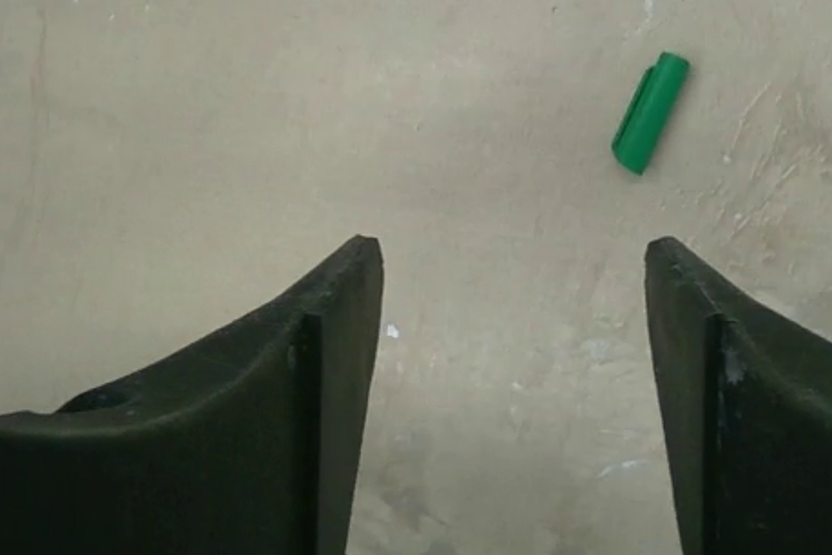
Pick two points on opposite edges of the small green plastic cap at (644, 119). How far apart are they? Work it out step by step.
Real span: about 4.1 cm
Endpoints: (624, 166), (673, 55)
Span in the image = sqrt((673 - 624)^2 + (166 - 55)^2) = 121 px
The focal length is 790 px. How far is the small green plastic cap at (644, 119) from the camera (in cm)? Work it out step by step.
Depth = focal length * real span / span in the image = 790 * 4.1 / 121 = 26.8 cm
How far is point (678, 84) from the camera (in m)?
0.265
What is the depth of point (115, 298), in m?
0.351
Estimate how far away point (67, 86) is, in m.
0.354
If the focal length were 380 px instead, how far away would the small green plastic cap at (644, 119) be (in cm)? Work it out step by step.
Depth = focal length * real span / span in the image = 380 * 4.1 / 121 = 12.9 cm
